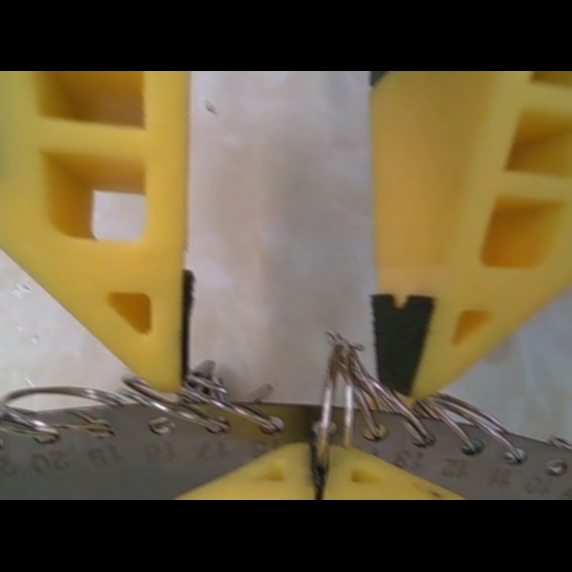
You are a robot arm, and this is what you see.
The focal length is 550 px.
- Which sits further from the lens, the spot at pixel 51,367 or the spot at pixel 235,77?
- the spot at pixel 235,77
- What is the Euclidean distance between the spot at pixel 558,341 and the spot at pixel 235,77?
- 16.2 cm
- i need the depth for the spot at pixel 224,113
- 21.2 cm
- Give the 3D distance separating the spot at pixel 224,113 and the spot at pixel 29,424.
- 14.4 cm
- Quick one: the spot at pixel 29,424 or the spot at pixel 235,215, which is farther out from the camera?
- the spot at pixel 235,215
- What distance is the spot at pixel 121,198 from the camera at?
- 19.4 cm
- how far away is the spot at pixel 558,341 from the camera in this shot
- 20.1 cm
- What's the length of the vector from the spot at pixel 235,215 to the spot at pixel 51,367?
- 7.8 cm
